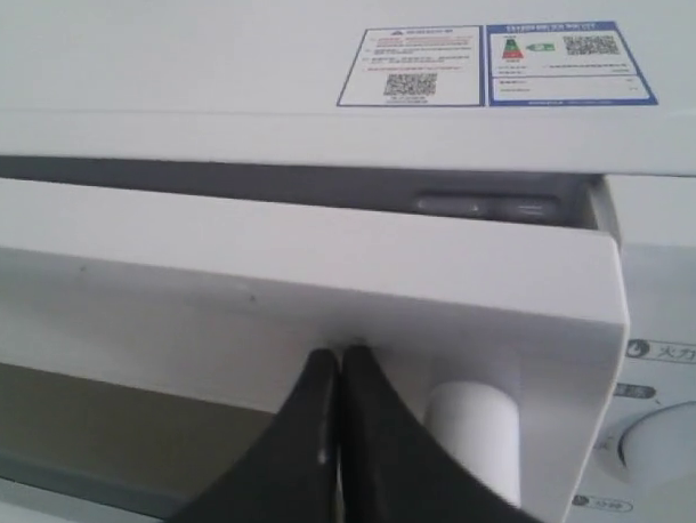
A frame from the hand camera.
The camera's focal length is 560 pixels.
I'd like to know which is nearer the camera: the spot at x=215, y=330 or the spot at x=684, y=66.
the spot at x=215, y=330

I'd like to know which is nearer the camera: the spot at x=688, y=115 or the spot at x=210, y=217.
the spot at x=210, y=217

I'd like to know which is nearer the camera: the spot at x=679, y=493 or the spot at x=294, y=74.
the spot at x=679, y=493

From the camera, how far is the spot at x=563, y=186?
14.0cm

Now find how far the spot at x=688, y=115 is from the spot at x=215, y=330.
13.5cm

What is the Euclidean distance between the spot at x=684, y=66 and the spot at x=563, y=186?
7.2cm

